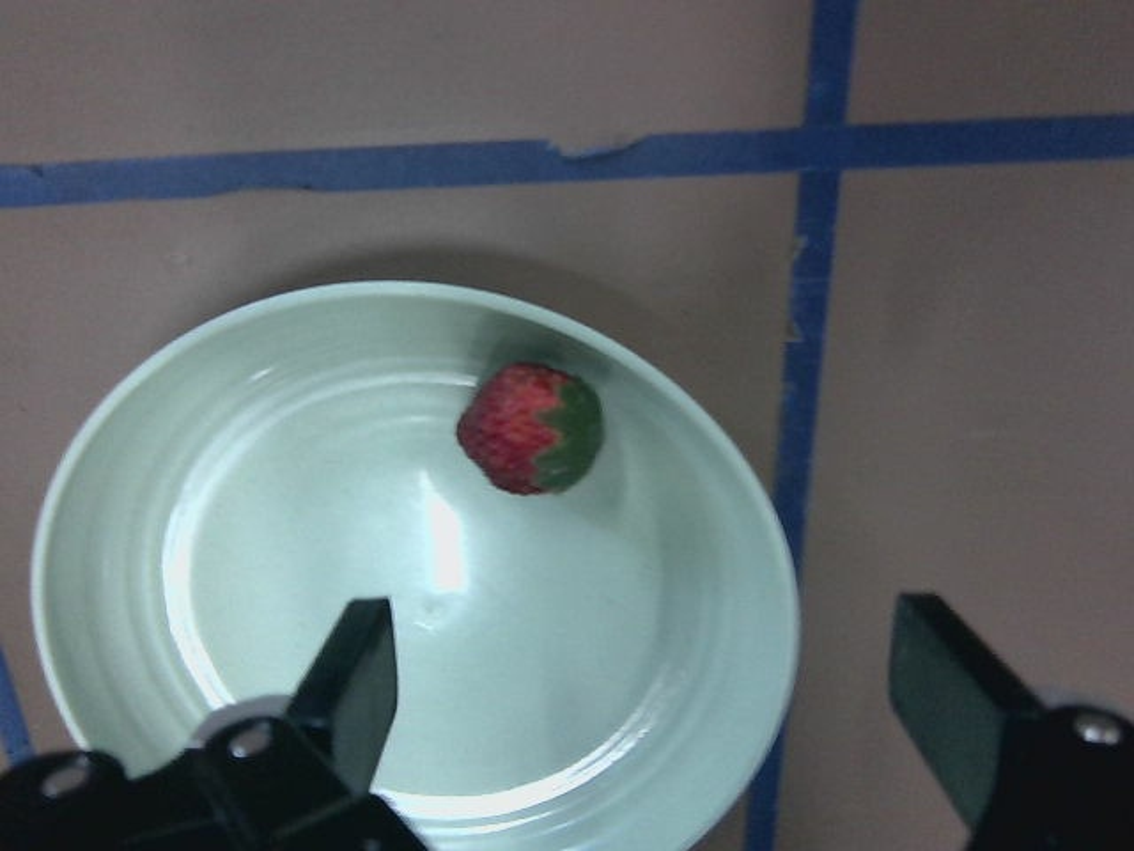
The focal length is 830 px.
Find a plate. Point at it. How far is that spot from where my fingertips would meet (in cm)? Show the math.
Where the fingertips would meet: pixel (640, 623), depth ≈ 15.9 cm
Plate: pixel (596, 633), depth ≈ 23.2 cm
Forward = object depth - fingertip depth = 23.2 - 15.9 = 7.3 cm
Right of the fingertips ≈ -0.7 cm
Down from the fingertips ≈ 2.0 cm
Straight-line distance = √(forward² + right² + down²) = √(7.3² + (-0.7)² + 2.0²) = 7.6 cm
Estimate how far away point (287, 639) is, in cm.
23.4
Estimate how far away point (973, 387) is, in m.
0.211
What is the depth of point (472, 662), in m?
0.237
